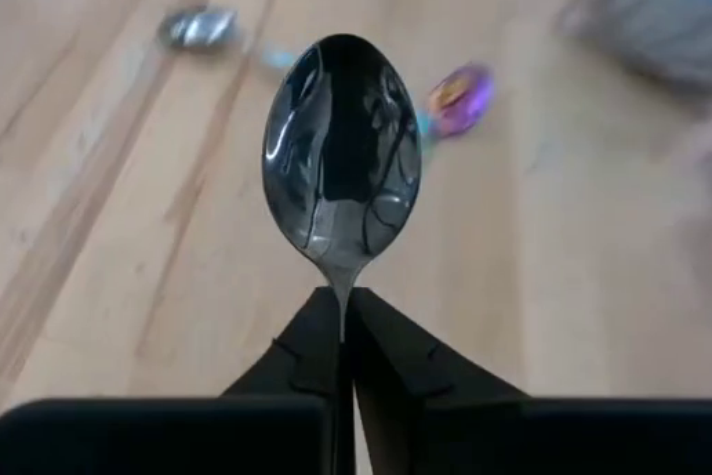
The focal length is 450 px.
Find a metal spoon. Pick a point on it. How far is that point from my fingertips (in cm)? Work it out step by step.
Where the fingertips would meet: pixel (342, 306), depth: about 10.9 cm
Metal spoon: pixel (342, 141), depth: about 10.6 cm
Forward = object depth - fingertip depth = 10.6 - 10.9 = -0.3 cm
Right of the fingertips: about 0.0 cm
Down from the fingertips: about -4.0 cm
Straight-line distance = sqrt(forward^2 + right^2 + down^2) = sqrt((-0.3)^2 + 0.0^2 + (-4.0)^2) = 4.0 cm
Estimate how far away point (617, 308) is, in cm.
25.1
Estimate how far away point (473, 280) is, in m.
0.248
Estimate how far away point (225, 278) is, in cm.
22.9
